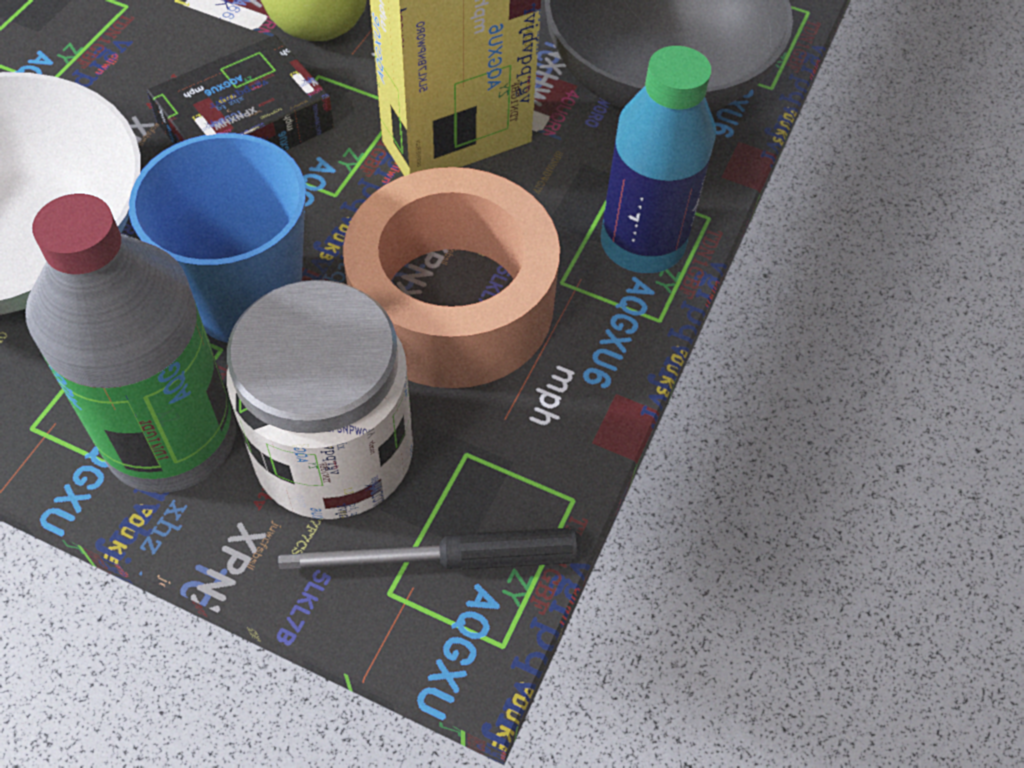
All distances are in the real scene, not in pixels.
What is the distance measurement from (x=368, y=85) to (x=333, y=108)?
0.096 feet

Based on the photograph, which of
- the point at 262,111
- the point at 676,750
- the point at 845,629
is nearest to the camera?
the point at 262,111

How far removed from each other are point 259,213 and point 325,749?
77.6 centimetres

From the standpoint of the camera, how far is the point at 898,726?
1227mm

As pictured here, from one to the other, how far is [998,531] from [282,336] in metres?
1.14

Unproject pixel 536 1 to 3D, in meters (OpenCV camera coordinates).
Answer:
(0.013, -0.204, 0.586)

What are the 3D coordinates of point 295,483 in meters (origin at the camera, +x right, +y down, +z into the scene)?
(-0.099, 0.045, 0.502)

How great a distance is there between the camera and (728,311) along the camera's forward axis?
1.52 meters

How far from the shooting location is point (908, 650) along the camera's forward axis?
1274 millimetres

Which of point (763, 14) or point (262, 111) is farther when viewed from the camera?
point (763, 14)

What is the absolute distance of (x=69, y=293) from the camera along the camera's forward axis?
432 mm

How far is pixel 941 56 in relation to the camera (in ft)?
5.97

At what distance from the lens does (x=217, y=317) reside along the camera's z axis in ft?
1.85

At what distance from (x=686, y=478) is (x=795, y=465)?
0.14 metres

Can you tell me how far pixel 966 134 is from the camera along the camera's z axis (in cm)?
172.5

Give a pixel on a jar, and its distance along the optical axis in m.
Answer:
(321, 398), 0.461 m

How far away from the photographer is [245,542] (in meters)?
0.53

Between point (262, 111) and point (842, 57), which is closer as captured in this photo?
point (262, 111)
